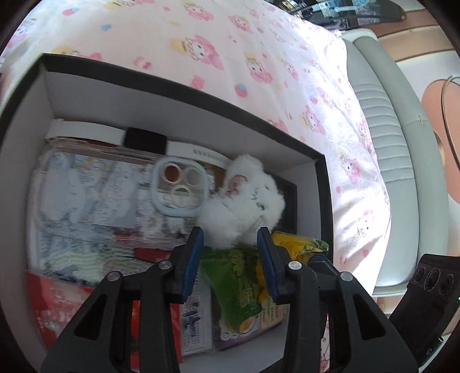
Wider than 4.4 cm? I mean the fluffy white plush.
yes
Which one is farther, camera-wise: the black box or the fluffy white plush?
the fluffy white plush
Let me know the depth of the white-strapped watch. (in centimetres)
14 cm
